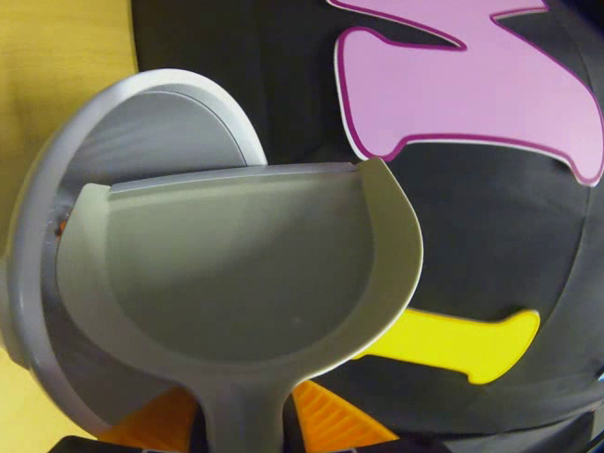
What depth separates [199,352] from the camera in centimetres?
14.0

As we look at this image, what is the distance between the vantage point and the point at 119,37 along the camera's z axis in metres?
0.36

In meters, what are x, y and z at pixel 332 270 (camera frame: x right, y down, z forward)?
(0.018, 0.029, 0.172)

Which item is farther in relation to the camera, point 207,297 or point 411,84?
point 411,84

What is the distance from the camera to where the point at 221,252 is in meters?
0.17

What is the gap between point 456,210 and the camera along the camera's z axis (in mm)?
282

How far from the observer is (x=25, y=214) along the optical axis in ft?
0.23

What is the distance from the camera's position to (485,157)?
0.25 metres

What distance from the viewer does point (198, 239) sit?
169 mm

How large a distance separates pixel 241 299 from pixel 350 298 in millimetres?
63

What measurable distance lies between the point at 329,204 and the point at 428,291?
22.3 centimetres

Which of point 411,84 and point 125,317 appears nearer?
point 125,317

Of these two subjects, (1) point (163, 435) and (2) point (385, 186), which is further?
(2) point (385, 186)

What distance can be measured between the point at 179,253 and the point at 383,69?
259 millimetres

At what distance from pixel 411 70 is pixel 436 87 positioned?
1.14 inches

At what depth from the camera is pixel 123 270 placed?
0.505 ft

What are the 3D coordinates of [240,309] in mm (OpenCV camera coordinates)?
(-34, 53, 157)
